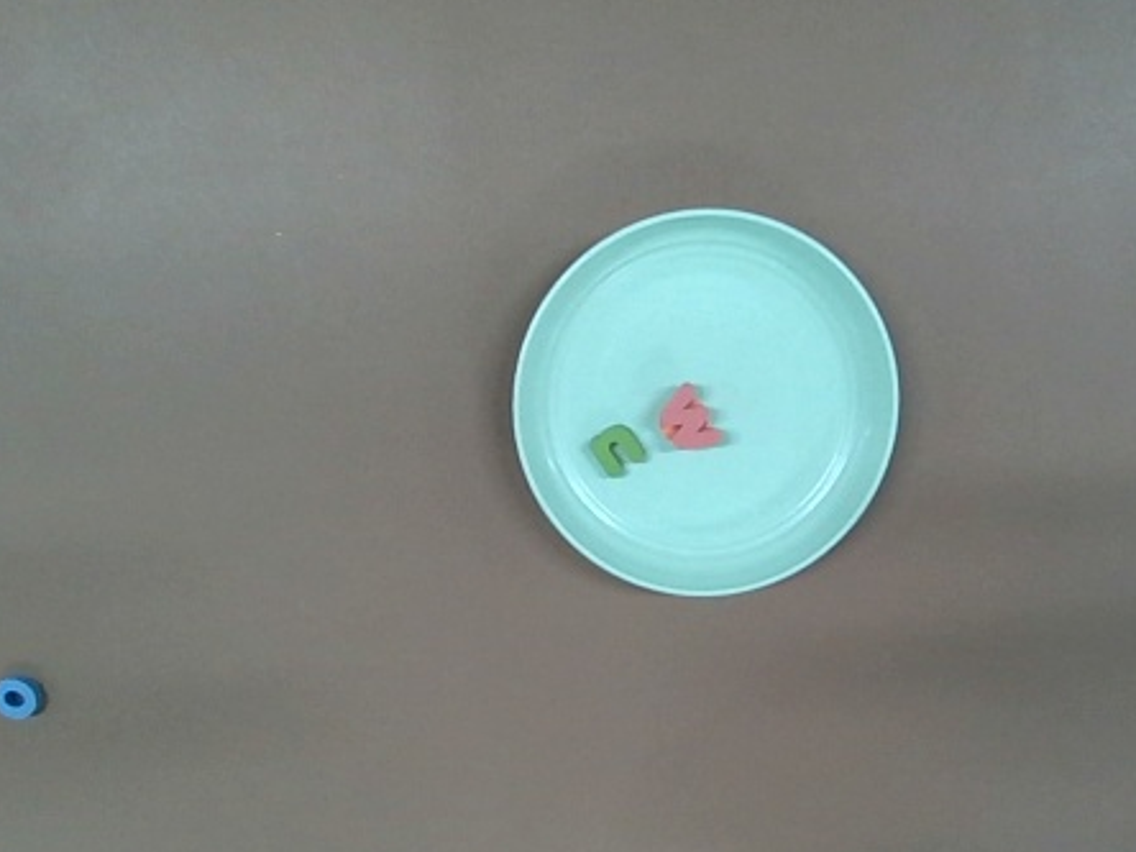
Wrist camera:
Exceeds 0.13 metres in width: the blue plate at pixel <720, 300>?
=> Yes
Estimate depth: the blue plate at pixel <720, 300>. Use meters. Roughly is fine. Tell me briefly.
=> 0.51 metres, roughly.
